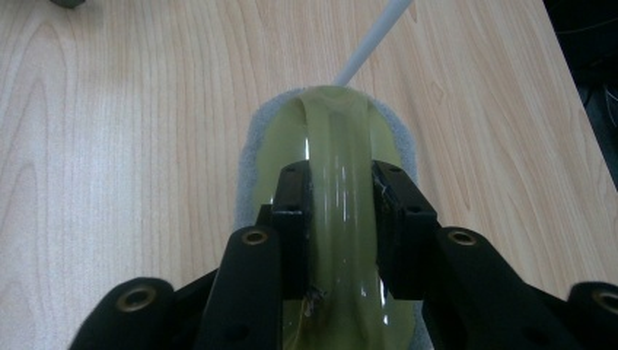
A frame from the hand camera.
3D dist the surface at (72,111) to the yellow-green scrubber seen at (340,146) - 6.6 in
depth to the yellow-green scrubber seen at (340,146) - 3.8 in
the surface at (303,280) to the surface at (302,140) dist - 1.7 in
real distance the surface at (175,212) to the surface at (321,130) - 4.7 in
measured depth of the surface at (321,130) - 3.9 in
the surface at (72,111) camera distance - 7.0 in
